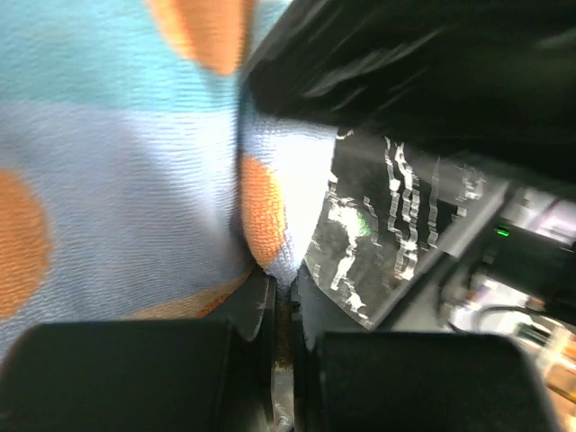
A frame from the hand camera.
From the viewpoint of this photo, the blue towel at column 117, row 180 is 8.4cm away.
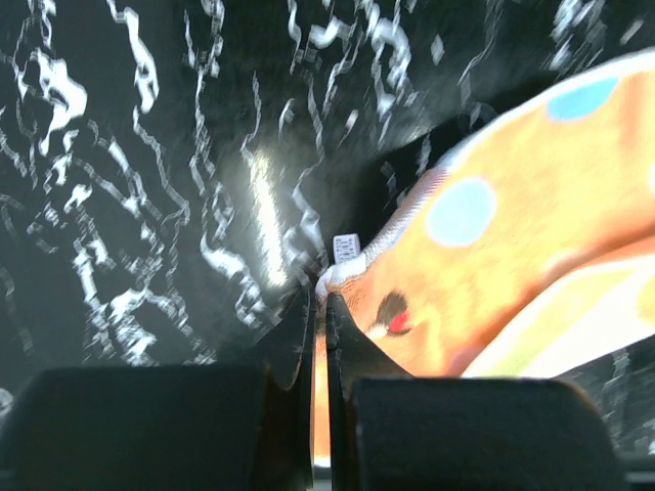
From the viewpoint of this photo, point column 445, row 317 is 25.1cm away.
